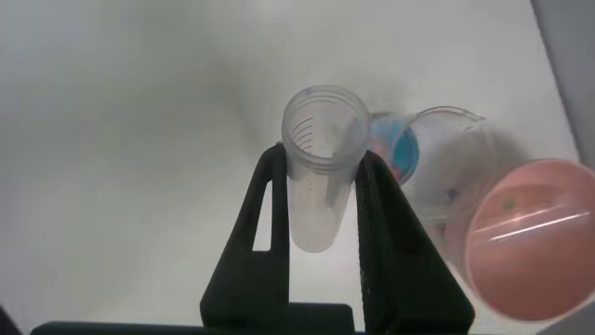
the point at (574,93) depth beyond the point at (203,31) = 42 mm
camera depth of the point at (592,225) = 285 mm
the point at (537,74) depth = 322 mm
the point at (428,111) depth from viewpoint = 311 mm
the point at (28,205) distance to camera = 272 mm
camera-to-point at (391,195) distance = 97 mm
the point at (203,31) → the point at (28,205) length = 225 mm
